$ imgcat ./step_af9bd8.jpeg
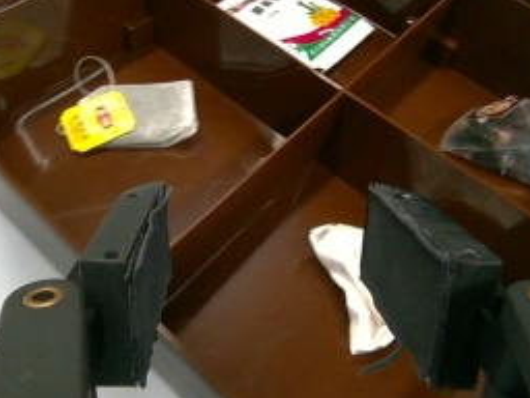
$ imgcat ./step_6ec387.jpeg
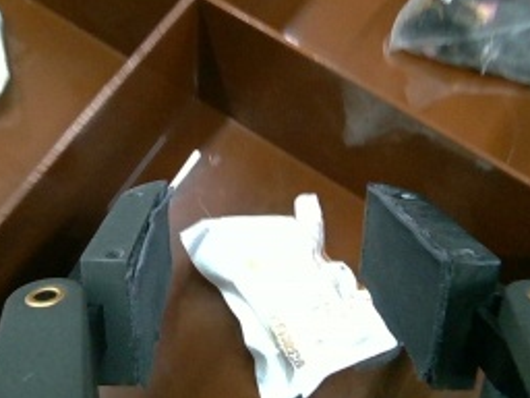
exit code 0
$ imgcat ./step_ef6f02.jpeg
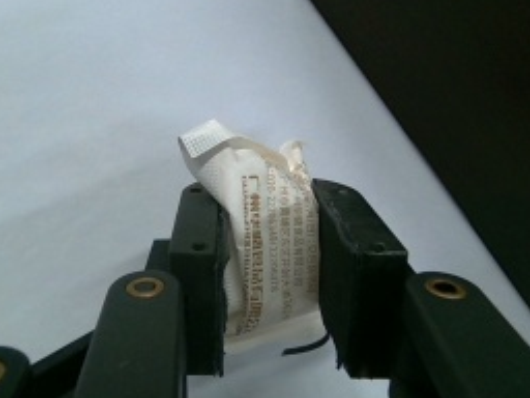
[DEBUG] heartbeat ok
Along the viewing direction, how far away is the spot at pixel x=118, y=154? 12.2 centimetres
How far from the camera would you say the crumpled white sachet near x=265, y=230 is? 9.1 centimetres
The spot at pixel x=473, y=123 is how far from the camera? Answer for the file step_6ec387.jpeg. 15.9 centimetres
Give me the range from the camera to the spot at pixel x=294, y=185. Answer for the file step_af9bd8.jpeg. 21.5 centimetres
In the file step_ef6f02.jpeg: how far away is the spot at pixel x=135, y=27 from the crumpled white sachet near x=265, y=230 8.4 centimetres
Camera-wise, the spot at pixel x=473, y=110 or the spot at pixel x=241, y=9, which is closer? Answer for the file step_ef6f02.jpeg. the spot at pixel x=473, y=110
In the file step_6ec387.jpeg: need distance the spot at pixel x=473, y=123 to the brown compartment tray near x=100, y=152 12.4 centimetres
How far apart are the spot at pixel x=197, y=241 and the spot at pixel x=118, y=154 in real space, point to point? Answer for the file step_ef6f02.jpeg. 5.7 centimetres
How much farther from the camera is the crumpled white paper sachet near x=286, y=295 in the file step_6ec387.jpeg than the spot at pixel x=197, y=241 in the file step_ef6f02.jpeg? 3.9 centimetres
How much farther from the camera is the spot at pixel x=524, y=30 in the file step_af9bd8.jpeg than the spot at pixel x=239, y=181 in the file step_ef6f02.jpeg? 15.7 centimetres
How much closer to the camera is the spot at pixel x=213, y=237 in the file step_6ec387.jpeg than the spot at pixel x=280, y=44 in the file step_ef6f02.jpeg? 2.9 centimetres
